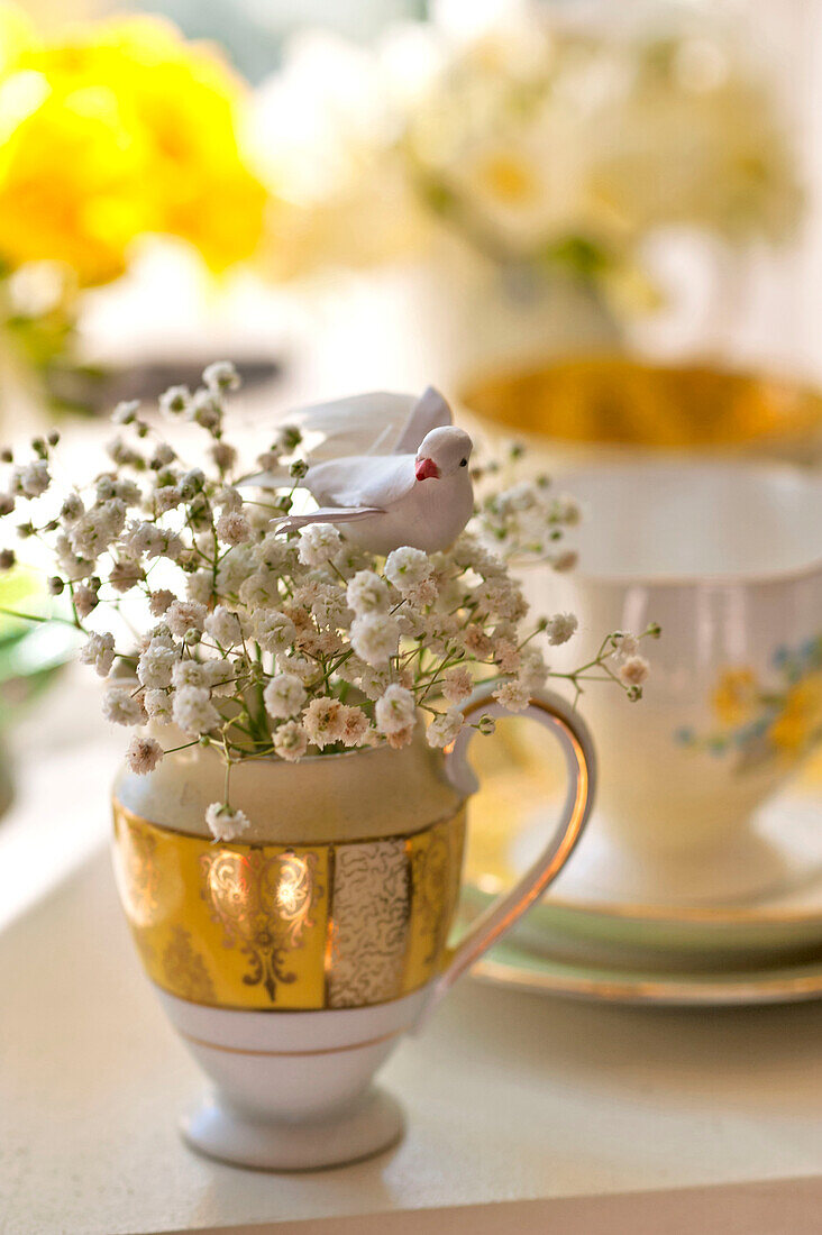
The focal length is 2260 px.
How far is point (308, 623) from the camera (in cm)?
38.6
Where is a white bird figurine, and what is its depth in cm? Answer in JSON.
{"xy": [383, 470], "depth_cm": 39.4}
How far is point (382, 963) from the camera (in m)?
0.422
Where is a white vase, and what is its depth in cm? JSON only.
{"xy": [314, 926], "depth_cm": 41.3}
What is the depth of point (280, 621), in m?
0.379
